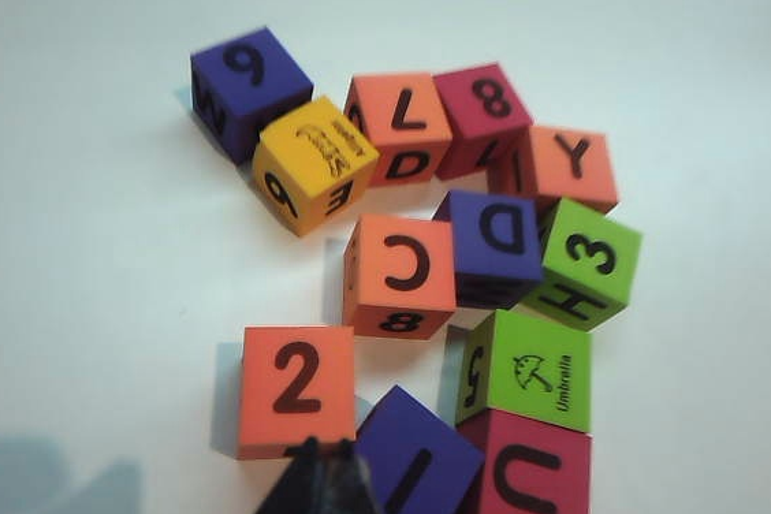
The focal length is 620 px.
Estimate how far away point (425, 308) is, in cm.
30.3
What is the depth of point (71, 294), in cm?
31.8
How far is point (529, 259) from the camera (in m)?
0.330
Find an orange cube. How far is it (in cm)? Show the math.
Pixel: (554, 164)
Edge pixels: (488, 169), (611, 169)
Apparent span = 611 - 488 = 123 px
Physical span ≈ 7.8 cm
Depth = focal length · physical span / apparent span = 620 · 7.8 / 123 = 39.3 cm
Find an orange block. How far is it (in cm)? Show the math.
Pixel: (298, 369)
Edge pixels: (295, 327), (295, 443)
Apparent span = 443 - 327 = 116 px
Physical span ≈ 5.0 cm
Depth = focal length · physical span / apparent span = 620 · 5.0 / 116 = 26.7 cm
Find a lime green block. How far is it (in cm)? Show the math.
Pixel: (526, 367)
Edge pixels: (463, 364), (589, 374)
Apparent span = √((589 - 463)² + (374 - 364)²) = 126 px
Physical span ≈ 6.5 cm
Depth = focal length · physical span / apparent span = 620 · 6.5 / 126 = 32.0 cm
